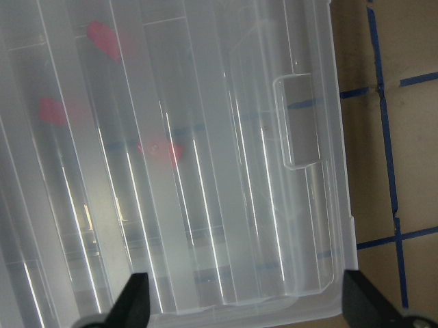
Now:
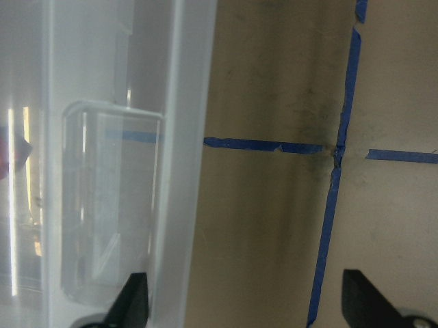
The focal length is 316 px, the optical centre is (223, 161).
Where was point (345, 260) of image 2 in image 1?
[406, 160]
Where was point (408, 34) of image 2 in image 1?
[402, 0]
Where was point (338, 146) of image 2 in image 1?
[379, 84]
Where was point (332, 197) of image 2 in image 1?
[384, 119]
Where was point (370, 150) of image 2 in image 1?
[401, 80]
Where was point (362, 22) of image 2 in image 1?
[371, 1]
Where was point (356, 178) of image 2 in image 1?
[396, 101]
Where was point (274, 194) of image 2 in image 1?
[346, 128]
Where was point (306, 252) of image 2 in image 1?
[378, 162]
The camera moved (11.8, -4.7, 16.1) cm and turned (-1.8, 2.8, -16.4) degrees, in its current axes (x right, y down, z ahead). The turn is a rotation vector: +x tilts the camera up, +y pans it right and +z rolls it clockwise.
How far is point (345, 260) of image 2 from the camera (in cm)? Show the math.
In image 1: (406, 160)
Lens distortion: small
Without the rotation = (406, 160) rotated by (1.8, -2.8, 16.4) degrees = (380, 198)
Parallax in y = 198 − 260 = -62 px
Pixels from centre = 198 − 161 = 37 px
Depth = (focal length × move down − pixels from centre × move ahead) ÷ parallax = (316 × (-4.7) − 37 × 16.1) ÷ (-62) = (-1485.2 − 595.7) ÷ (-62) = -2080.9 ÷ (-62) = 33.6 cm
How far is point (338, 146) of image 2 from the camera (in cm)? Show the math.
In image 1: (379, 84)
Lens distortion: small
Without the rotation = (379, 84) rotated by (1.8, -2.8, 16.4) degrees = (378, 120)
Parallax in x = 378 − 338 = 40 px
Pixels from centre = 378 − 223 = 155 px
Depth = (focal length × move right − pixels from centre × move ahead) ÷ parallax = (316 × 11.8 − 155 × 16.1) ÷ 40 = (3728.8 − 2495.5) ÷ 40 = 1233.3 ÷ 40 = 30.8 cm
